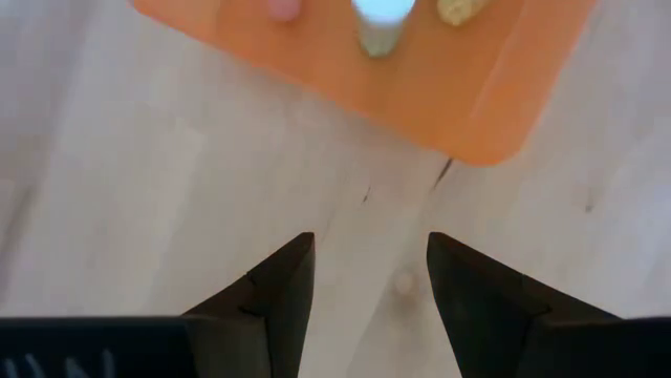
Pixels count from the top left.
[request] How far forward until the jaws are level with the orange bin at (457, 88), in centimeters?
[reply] roughly 11.1 centimeters
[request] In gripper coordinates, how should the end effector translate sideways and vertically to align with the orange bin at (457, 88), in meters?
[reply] right 0.059 meters / up 0.045 meters
